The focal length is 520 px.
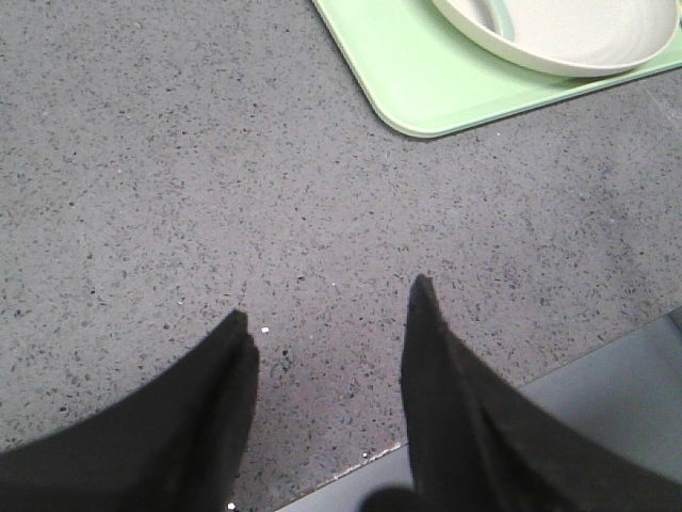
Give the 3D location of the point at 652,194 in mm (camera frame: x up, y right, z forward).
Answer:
(26, 212, 359)

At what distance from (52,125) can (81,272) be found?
9.4 centimetres

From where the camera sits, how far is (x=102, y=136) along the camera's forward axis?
0.303 m

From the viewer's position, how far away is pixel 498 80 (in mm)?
380

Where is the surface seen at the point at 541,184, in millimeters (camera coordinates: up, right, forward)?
(32, 132, 346)

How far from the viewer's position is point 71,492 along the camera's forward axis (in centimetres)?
5.6

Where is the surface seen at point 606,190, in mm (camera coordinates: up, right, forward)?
(28, 178, 354)

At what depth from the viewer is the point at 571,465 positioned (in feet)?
0.219

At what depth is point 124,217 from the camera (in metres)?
0.282

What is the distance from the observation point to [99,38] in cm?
33.4

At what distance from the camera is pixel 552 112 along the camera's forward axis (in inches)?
14.92

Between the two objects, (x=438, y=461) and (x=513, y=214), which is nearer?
(x=438, y=461)

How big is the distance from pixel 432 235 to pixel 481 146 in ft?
0.266

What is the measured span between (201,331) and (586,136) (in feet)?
0.962

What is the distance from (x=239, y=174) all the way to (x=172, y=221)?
0.048 meters

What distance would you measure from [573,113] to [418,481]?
13.40 inches

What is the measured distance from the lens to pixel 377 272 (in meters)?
0.295

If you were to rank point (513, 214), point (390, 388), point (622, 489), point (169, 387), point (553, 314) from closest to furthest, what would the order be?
1. point (622, 489)
2. point (169, 387)
3. point (390, 388)
4. point (553, 314)
5. point (513, 214)

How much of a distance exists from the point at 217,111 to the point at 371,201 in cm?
11.1

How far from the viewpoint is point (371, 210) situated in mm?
313

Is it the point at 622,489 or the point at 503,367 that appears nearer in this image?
the point at 622,489

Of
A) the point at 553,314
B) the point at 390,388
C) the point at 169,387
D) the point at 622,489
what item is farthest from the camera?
the point at 553,314

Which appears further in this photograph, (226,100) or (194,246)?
(226,100)
